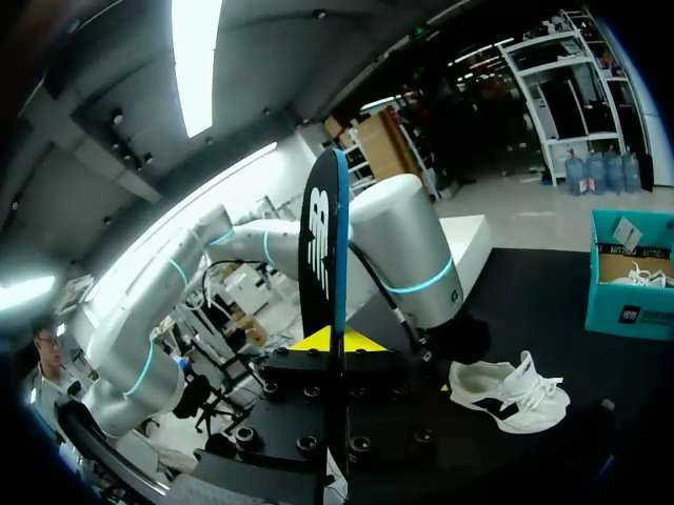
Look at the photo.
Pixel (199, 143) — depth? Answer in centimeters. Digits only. 344.4
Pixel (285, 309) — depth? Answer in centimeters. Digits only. 313.8
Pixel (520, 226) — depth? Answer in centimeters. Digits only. 165.7
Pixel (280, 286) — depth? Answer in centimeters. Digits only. 358.9
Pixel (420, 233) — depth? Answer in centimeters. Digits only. 22.4
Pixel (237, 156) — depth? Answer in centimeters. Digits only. 412.9
